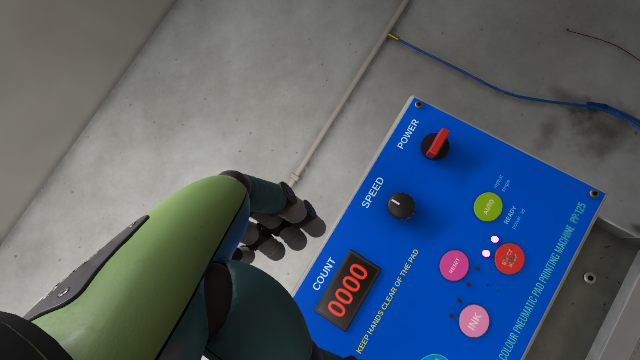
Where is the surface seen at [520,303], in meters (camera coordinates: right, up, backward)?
(0.222, -0.137, -0.352)

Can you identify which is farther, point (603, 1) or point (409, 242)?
point (603, 1)

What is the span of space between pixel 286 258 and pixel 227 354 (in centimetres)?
122.3

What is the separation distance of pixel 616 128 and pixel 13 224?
2.568 metres

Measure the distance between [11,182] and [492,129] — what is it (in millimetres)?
1997

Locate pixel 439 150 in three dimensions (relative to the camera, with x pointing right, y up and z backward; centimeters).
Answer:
(14.5, 3.6, -38.6)

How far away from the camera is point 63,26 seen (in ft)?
3.920

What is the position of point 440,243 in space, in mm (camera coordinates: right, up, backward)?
(141, -74, -372)

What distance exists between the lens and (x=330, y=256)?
383 millimetres

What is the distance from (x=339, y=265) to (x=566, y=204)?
27.1 centimetres

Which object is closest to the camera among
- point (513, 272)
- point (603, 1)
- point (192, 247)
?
point (192, 247)

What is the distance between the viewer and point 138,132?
1.454 meters

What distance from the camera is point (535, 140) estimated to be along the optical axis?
1.259 m

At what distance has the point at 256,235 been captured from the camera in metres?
0.205

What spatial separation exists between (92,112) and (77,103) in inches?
3.43

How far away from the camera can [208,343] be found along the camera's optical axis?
89 mm

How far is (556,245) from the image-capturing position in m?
0.359

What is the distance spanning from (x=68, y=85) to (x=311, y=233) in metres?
1.583

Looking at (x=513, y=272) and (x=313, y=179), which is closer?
(x=513, y=272)

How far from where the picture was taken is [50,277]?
1372 mm

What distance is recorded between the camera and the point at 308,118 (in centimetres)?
137.8

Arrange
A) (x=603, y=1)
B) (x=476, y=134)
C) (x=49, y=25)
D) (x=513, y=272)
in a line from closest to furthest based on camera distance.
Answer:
(x=513, y=272)
(x=476, y=134)
(x=49, y=25)
(x=603, y=1)
